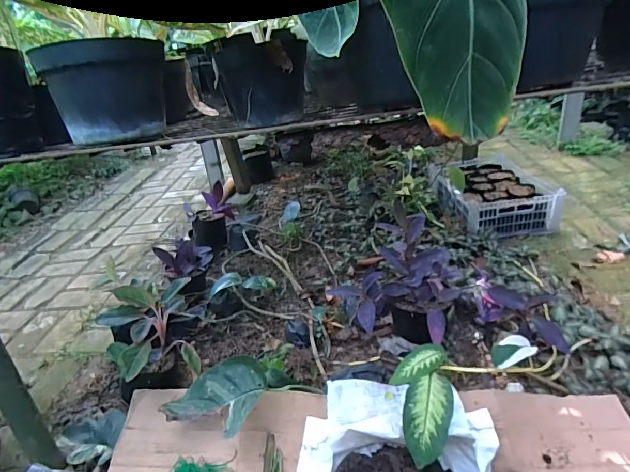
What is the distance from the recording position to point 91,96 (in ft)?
1.657

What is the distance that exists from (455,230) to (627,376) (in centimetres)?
66.3

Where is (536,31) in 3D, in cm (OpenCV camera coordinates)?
(24.5, -22.6, 45.4)

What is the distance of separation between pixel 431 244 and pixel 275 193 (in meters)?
0.940

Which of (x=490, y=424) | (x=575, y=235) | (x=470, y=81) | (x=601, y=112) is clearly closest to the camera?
(x=470, y=81)

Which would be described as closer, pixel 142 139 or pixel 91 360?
pixel 142 139

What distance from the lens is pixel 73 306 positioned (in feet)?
4.232

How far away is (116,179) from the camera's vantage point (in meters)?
2.502

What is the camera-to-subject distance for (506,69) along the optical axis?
1.145 feet

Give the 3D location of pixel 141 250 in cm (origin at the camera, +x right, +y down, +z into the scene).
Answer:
(-69.8, 5.7, 159.5)

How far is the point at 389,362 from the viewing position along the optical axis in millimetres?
876

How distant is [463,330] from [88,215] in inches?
73.91

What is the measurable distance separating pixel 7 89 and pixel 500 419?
3.199 ft

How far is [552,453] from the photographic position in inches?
28.11

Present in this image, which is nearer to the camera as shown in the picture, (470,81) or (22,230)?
(470,81)

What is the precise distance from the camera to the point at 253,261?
4.705ft

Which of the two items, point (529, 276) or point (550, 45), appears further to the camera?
point (529, 276)

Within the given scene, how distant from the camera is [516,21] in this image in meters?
0.337

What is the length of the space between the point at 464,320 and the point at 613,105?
79.45 inches

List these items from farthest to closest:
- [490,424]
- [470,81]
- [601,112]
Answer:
[601,112], [490,424], [470,81]

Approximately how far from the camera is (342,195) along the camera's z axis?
1.903 metres

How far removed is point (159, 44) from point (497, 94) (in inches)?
17.88

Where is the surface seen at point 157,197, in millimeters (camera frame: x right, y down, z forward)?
(-866, -213, 2174)
